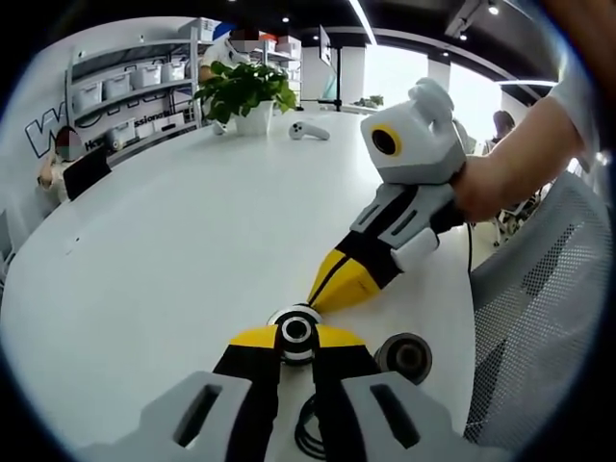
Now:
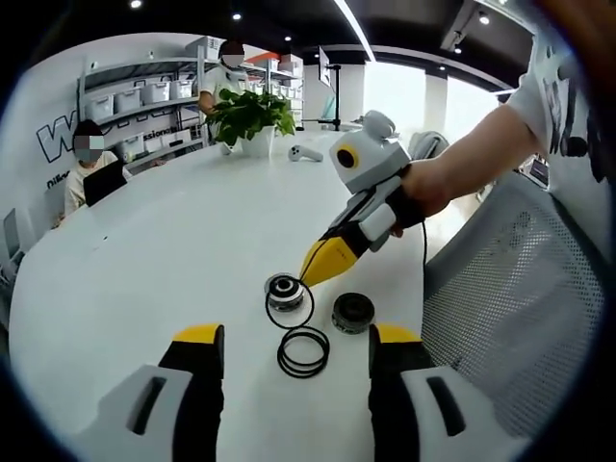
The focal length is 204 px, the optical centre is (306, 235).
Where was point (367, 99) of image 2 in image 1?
[367, 82]
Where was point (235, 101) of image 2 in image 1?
[228, 75]
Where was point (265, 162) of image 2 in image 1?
[263, 140]
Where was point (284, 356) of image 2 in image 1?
[304, 435]
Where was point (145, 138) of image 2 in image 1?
[137, 123]
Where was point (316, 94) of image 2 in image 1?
[315, 75]
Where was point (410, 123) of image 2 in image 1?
hidden
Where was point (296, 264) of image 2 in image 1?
[313, 281]
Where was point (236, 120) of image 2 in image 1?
[229, 96]
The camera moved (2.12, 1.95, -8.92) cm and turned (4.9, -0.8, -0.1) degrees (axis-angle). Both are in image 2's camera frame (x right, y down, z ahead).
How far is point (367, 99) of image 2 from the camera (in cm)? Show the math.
In image 1: (367, 82)
Lens distortion: too large to triangulate
Estimated depth ≈ 416.3 cm
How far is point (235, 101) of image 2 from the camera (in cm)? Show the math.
In image 1: (228, 75)
Lens distortion: too large to triangulate
Estimated depth ≈ 64.3 cm
